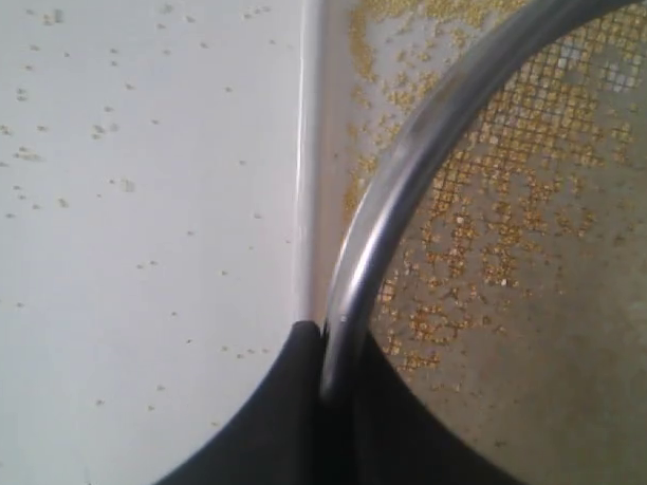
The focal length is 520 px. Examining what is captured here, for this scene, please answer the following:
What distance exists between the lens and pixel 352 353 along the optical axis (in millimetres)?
96

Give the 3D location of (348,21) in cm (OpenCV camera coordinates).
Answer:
(0.9, -8.1, 18.9)

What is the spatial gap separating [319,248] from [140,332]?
0.242ft

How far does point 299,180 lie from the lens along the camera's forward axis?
0.19 m

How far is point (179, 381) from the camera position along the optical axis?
20.1 cm

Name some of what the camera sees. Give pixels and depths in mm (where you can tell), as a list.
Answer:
- mesh (514, 203)
- tray (313, 150): 192 mm

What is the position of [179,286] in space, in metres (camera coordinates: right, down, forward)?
(-0.054, 0.017, 0.196)

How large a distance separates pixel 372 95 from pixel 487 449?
0.13 meters

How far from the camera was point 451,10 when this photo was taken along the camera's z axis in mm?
194

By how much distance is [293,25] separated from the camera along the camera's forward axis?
0.623 feet

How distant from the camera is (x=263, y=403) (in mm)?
84

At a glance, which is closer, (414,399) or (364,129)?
(414,399)

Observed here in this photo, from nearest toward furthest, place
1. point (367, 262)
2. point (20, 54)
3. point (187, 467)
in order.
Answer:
point (187, 467)
point (367, 262)
point (20, 54)

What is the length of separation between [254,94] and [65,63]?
0.215ft

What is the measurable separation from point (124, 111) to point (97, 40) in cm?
2.5

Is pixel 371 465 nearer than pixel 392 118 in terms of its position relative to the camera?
Yes

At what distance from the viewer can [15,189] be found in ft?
0.60

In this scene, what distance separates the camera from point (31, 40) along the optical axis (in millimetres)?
178
